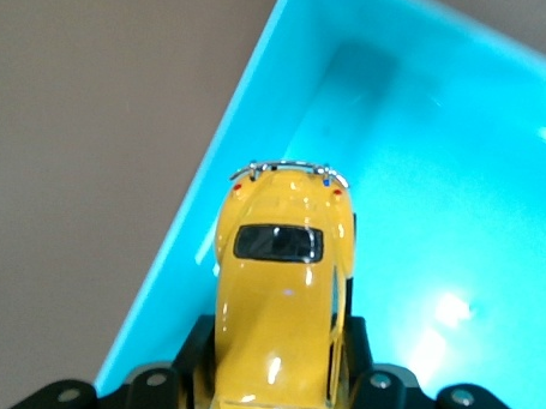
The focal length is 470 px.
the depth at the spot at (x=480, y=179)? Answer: 26.0 cm
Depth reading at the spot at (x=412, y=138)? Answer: 26.7 cm
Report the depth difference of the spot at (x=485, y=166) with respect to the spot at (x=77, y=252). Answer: -8.4 cm
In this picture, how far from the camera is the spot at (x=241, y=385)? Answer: 14.1 cm
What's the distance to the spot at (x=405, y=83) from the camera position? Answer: 26.3 cm
